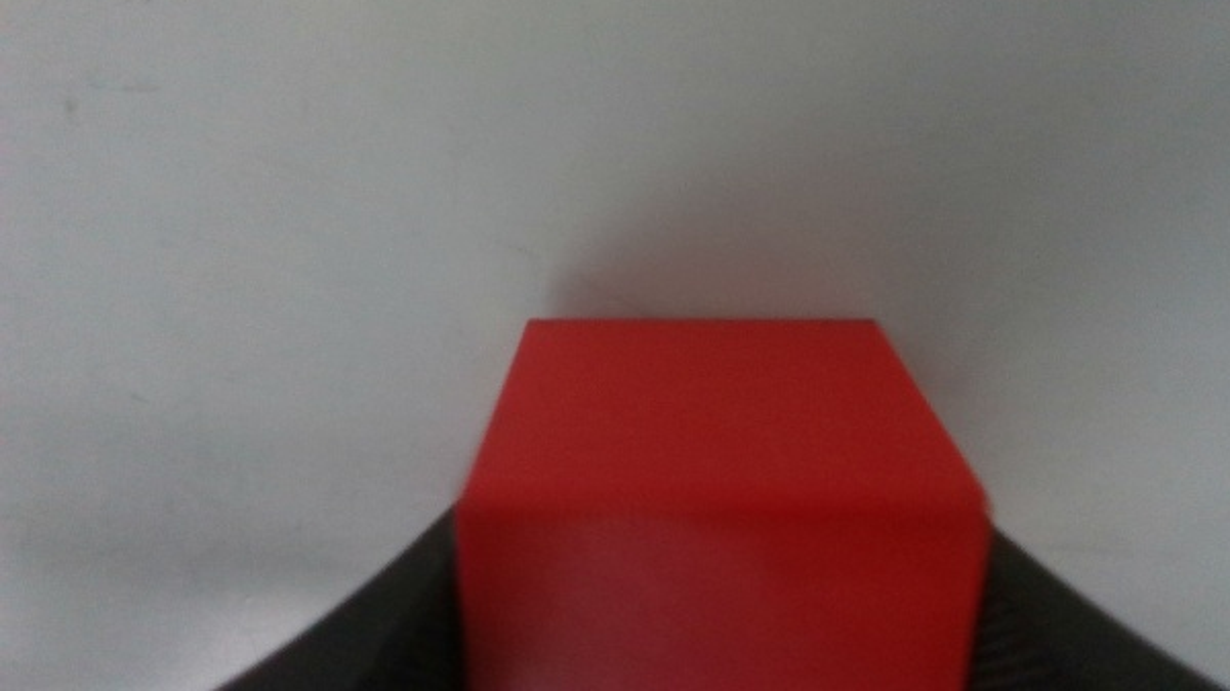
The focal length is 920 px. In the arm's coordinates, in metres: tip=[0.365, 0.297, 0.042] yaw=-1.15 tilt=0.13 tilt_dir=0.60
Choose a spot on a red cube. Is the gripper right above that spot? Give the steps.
Red cube: pixel (716, 474)
Where the gripper would land: (696, 502)
Error right in the picture ≈ 0.001 m
Error up in the picture ≈ 0.024 m
Picture right, in the arm's axes = (cos(yaw), sin(yaw)) = (cos(-1.15), sin(-1.15)) = (0.408, -0.913)
Picture up, in the arm's axes = (-sin(yaw), cos(yaw)) = (0.913, 0.408)
Move = error right * picture right + error up * picture up = 0.001 * (0.408, -0.913) + 0.024 * (0.913, 0.408) = (0.022, 0.009) m
New position = tip + move = (0.365, 0.297) + (0.022, 0.009) = (0.387, 0.306) m
Distance to move = sqrt(0.022^2 + 0.009^2) = 0.024 m
Lined up (within 0.02 m)? 0.024 >= 0.02, so no
